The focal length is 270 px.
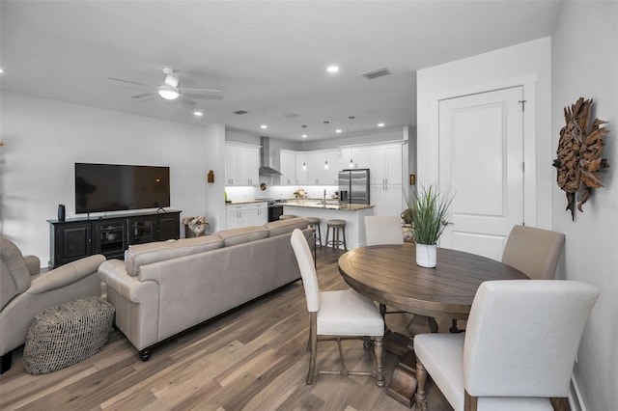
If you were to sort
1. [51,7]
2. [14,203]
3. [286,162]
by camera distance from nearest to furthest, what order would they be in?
[51,7] → [14,203] → [286,162]

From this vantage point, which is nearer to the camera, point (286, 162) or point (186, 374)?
point (186, 374)

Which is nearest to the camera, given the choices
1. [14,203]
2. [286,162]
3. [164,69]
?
[164,69]

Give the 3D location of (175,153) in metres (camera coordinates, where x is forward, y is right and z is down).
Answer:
(6.26, -3.08, -1.19)

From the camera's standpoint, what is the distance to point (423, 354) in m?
1.49

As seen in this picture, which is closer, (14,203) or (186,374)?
(186,374)

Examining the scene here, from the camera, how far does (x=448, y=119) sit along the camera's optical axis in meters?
3.20

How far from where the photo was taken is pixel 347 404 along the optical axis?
5.61 feet

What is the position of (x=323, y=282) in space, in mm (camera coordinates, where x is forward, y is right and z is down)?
(3852, 212, 1088)

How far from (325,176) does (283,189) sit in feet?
5.10

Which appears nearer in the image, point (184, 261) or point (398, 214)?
point (184, 261)

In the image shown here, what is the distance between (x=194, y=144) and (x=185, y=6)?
4.77 meters

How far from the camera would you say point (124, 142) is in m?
5.43

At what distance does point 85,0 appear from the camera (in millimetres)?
2123

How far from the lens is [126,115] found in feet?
17.8

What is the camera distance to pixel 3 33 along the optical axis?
2.57 m

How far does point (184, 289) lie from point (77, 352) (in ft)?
2.89

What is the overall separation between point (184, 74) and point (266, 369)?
3.52 meters

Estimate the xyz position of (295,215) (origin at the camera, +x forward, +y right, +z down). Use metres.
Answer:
(6.55, -0.31, 0.24)

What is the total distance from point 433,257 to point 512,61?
2.41 m

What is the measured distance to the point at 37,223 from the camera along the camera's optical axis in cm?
450

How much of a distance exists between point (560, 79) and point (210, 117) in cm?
559

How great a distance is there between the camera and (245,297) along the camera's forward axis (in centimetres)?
291
